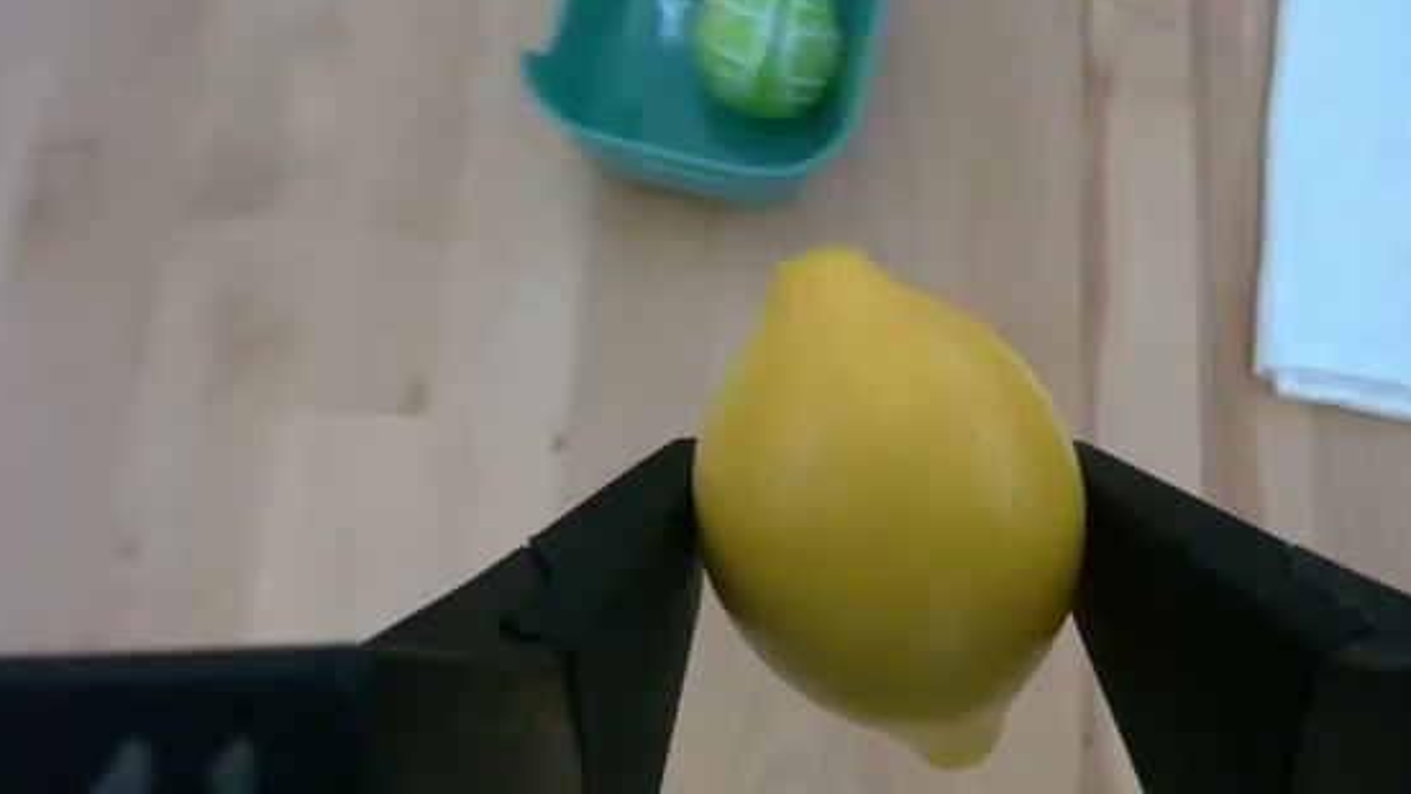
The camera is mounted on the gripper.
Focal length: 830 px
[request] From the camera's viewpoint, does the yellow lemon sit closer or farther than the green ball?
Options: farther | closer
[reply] closer
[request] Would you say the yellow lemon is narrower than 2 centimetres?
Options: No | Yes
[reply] No
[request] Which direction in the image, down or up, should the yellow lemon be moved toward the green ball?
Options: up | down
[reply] up
